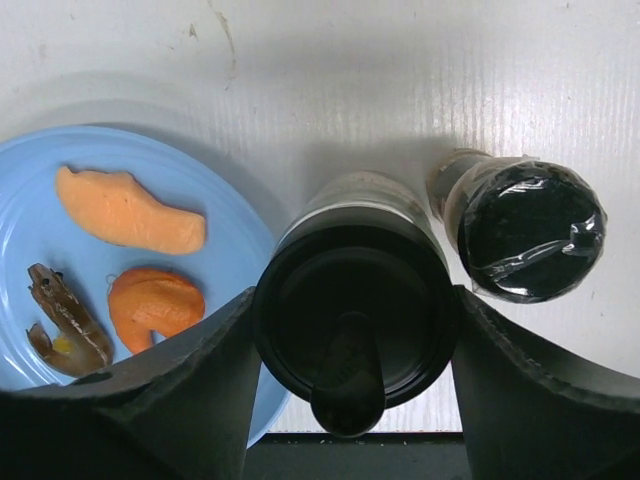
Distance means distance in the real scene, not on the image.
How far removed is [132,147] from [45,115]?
0.057 meters

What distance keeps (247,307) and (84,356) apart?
0.616ft

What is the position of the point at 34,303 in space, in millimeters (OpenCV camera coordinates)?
(-165, 37, 266)

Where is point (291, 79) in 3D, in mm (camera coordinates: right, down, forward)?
(-14, -79, 216)

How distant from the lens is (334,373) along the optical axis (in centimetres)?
9.9

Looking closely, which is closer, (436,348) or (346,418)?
(346,418)

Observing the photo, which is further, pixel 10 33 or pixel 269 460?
pixel 269 460

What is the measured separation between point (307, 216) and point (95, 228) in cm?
14.3

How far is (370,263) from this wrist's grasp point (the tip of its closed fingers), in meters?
0.030

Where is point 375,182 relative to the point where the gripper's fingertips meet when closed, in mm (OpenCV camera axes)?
(14, -46, 56)

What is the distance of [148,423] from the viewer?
66 millimetres

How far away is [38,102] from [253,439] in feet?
0.700

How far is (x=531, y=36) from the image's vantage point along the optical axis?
194 mm

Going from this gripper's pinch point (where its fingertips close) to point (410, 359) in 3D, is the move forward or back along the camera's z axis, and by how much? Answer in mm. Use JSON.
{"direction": "back", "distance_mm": 22}

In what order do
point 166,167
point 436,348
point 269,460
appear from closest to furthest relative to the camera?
point 436,348, point 166,167, point 269,460

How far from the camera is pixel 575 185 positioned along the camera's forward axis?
11.0 cm

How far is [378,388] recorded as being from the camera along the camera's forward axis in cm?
9.6

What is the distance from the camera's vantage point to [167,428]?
7.2 cm

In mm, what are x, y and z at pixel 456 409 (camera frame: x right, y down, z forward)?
(83, 103, 253)

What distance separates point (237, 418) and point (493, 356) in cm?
6.5

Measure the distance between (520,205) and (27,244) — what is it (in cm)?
26.0

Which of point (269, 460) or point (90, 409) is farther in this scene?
point (269, 460)

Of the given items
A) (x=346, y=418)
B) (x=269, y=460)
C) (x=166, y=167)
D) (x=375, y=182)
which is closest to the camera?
(x=346, y=418)

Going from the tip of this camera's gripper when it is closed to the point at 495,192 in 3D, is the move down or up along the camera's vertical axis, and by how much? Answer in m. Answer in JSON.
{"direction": "up", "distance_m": 0.032}

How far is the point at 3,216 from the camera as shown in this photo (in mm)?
247

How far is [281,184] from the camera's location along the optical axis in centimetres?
23.1

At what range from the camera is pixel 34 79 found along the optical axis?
236 mm
